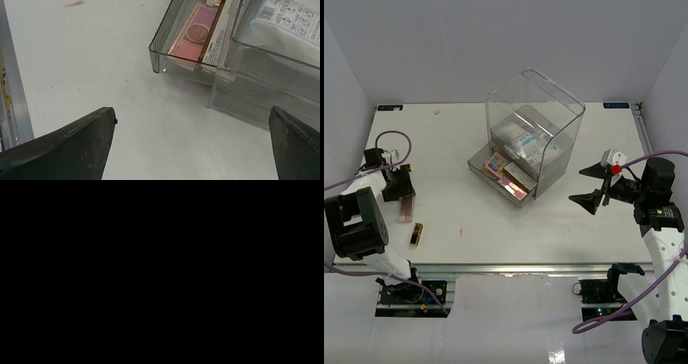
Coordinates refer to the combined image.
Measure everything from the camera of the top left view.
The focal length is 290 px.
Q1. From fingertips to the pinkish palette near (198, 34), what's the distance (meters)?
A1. around 0.252 metres

